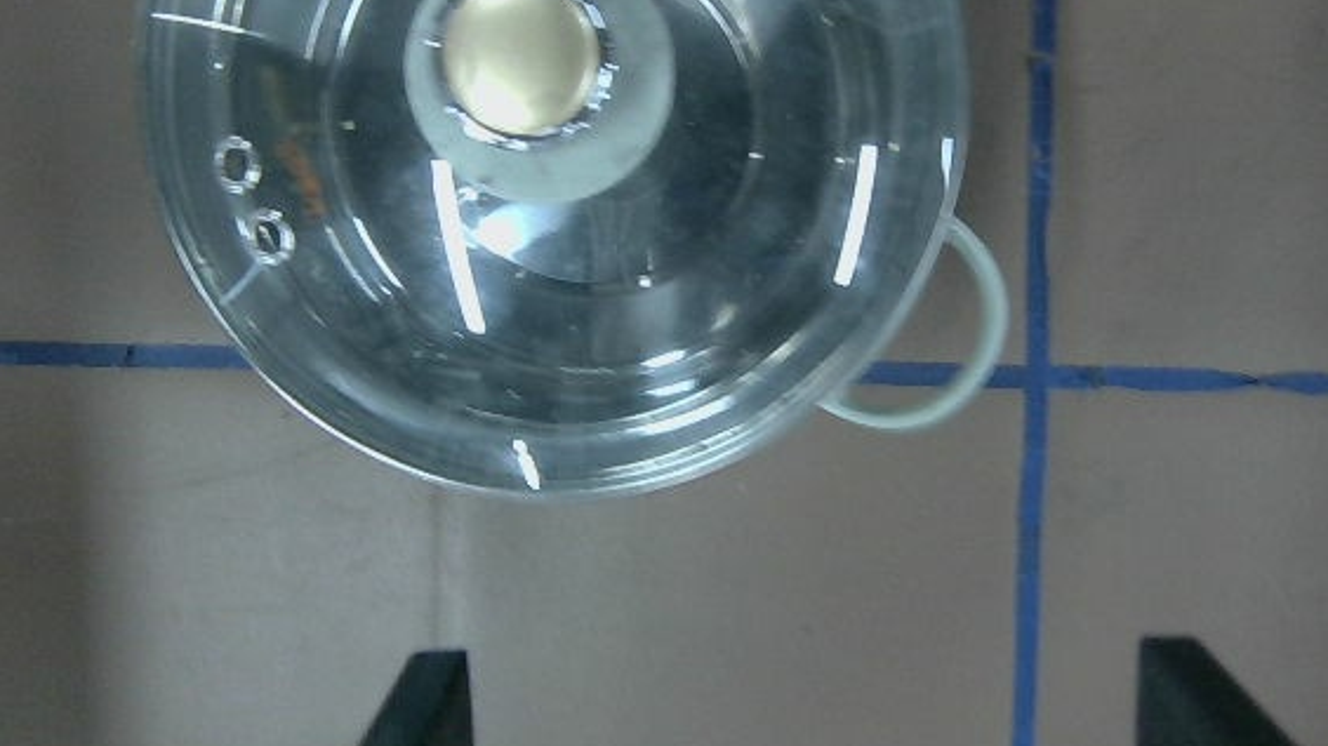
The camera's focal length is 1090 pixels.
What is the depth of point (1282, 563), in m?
0.457
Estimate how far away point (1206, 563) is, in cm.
45.8
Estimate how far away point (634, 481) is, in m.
0.323
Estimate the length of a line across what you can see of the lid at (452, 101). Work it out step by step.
Actual span: about 24.3 cm
Endpoints: (147, 101), (964, 101)
Apparent span = 964 - 147 = 817 px
